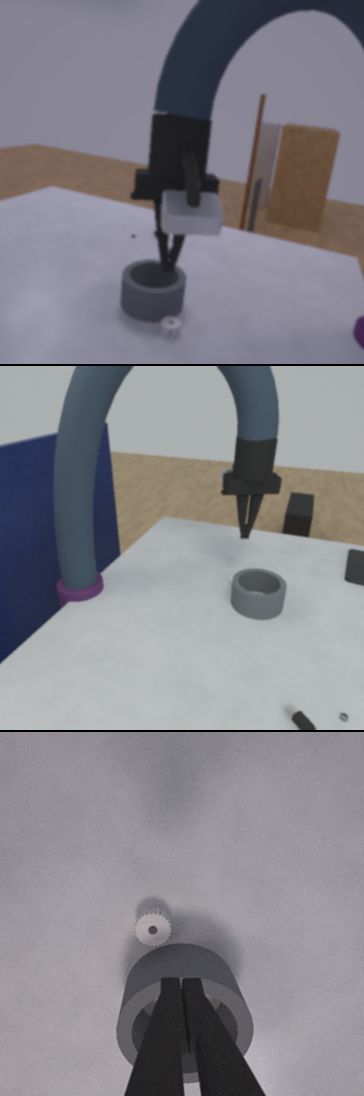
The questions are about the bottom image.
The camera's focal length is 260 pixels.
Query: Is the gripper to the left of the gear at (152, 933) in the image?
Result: No.
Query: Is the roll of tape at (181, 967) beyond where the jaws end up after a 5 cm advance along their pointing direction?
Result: Yes.
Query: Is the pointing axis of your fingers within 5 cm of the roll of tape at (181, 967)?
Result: Yes.
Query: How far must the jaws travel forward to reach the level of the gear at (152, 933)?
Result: About 87 mm.
